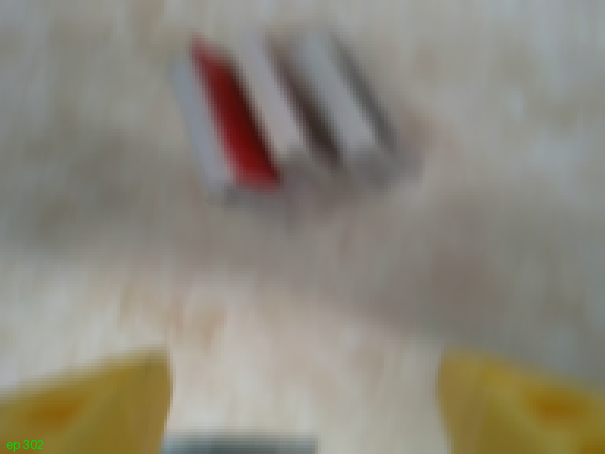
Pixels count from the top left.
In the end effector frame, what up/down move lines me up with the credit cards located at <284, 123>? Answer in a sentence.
According to the wrist camera, the credit cards located at <284, 123> sits relative to the claw's center line at 1.6 inches up.
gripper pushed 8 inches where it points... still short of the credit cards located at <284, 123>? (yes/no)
No.
